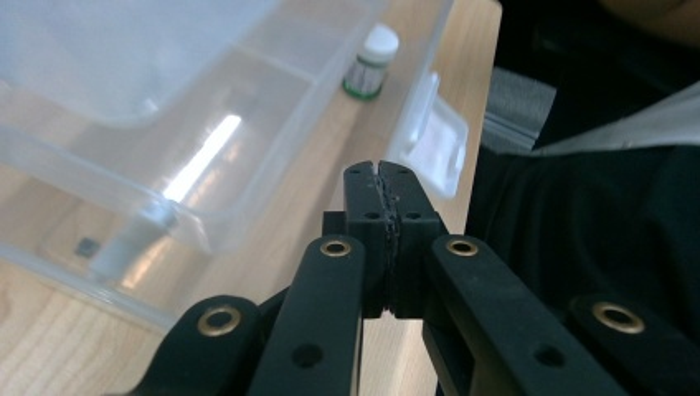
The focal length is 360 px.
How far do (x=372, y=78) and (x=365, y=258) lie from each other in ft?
0.90

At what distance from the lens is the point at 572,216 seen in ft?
0.91

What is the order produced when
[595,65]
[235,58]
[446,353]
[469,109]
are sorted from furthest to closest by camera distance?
[595,65] > [469,109] > [235,58] > [446,353]

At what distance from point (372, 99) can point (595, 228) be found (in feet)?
0.71

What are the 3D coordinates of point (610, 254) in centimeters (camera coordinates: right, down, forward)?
(17.8, 3.9, 24.3)

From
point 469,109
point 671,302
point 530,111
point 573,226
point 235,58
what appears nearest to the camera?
point 671,302

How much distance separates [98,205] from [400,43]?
0.34m

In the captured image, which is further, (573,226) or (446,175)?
(573,226)

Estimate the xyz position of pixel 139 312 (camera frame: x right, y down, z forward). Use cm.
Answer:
(-12.5, 6.8, 21.1)

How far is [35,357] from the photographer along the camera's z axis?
0.19m

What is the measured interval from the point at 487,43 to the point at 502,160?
17.0cm

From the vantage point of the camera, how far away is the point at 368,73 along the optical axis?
319 millimetres

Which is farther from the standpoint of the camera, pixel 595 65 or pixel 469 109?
pixel 595 65

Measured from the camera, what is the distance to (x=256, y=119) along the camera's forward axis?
305mm

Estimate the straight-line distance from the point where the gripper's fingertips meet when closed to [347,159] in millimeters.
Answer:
198

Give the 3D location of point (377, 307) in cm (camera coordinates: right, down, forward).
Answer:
(0.7, 2.7, 8.7)

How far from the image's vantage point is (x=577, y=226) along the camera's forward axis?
0.885ft

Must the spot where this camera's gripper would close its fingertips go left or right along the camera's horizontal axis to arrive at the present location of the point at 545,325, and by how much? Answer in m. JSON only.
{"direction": "right", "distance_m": 0.025}

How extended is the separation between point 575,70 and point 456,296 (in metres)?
0.48

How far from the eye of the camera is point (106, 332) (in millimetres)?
202

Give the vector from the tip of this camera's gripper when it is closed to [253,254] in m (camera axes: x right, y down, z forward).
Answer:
(-0.070, 0.043, 0.135)

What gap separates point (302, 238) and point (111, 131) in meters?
0.17

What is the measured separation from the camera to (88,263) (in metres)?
0.22

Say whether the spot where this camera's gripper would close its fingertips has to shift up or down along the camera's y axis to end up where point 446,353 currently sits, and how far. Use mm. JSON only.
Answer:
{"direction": "down", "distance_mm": 37}

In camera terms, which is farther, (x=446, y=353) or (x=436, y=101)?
(x=436, y=101)

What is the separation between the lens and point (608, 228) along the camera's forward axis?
255 millimetres

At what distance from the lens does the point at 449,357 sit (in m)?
0.07
